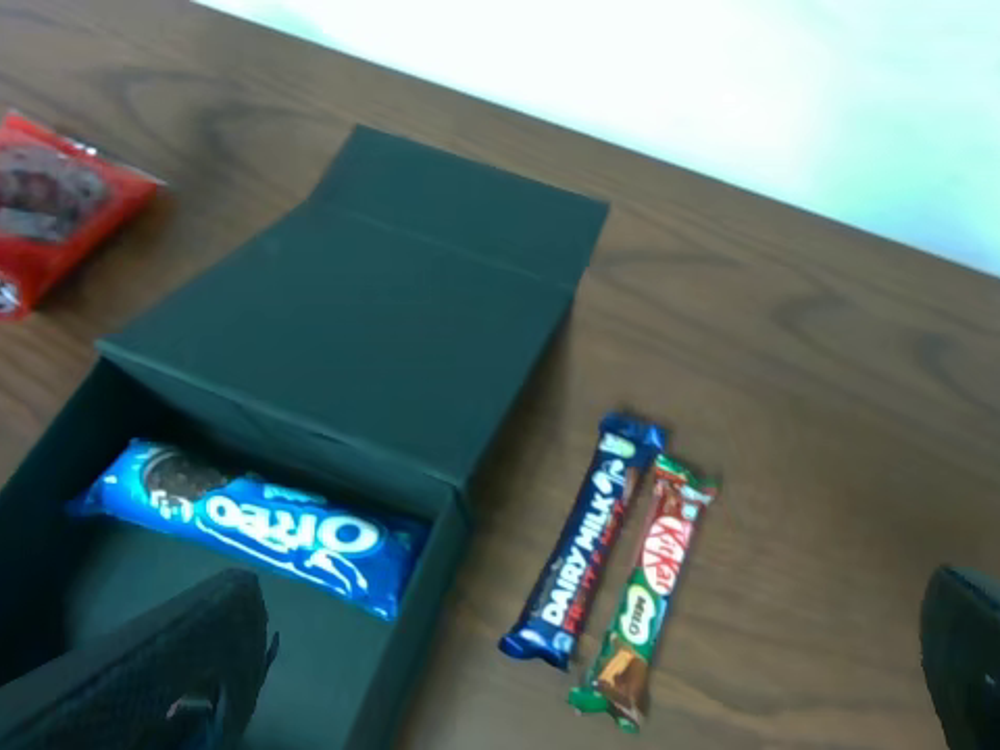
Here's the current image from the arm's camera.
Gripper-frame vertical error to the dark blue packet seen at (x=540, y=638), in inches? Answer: down by 8 in
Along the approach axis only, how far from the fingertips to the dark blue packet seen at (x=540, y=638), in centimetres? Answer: ~19 cm
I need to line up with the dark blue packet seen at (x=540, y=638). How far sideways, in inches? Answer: left by 1 in
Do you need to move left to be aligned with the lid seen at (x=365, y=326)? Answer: yep
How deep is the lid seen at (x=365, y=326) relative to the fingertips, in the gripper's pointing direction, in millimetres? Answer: ~286 mm
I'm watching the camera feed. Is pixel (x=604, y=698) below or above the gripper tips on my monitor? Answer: below
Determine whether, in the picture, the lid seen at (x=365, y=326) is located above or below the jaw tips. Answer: above
